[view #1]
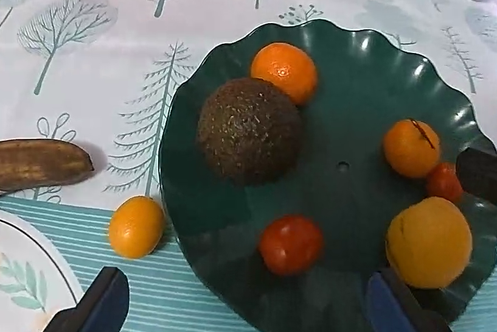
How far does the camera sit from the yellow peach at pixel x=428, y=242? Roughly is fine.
Approximately 0.18 m.
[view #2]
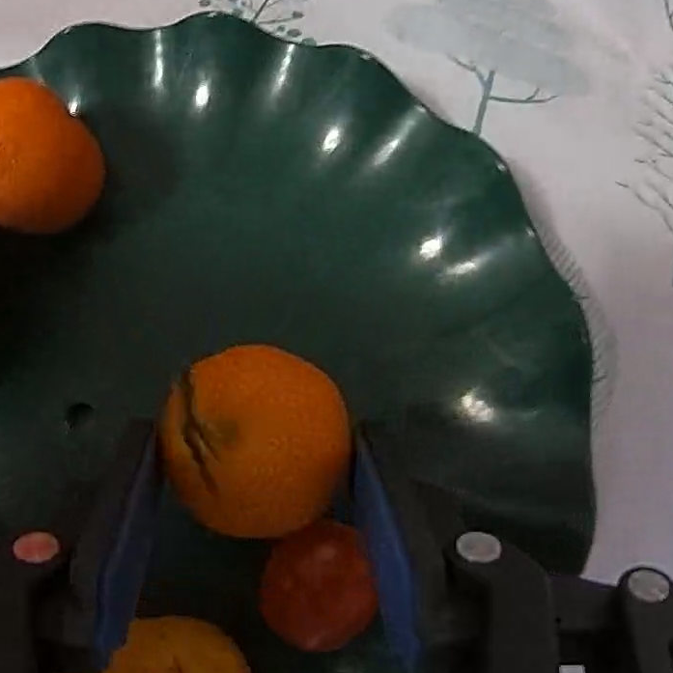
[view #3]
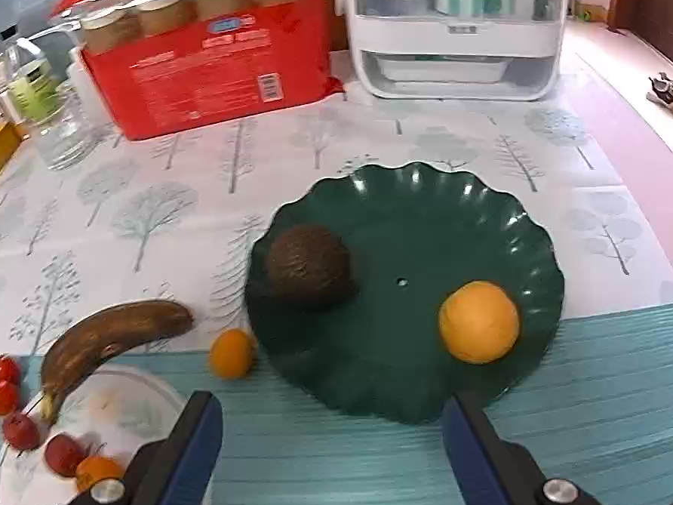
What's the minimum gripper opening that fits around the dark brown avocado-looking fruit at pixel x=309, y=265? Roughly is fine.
Approximately 0.06 m.
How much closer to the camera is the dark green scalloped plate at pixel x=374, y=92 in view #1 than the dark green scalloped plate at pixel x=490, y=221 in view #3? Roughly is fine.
0.10 m.
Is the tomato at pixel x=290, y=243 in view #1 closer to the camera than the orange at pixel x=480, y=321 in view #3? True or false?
True.
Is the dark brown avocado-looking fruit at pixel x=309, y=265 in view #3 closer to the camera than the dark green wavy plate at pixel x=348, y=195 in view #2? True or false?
False.
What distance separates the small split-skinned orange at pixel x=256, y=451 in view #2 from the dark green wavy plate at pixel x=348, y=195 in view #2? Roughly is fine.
Approximately 0.08 m.
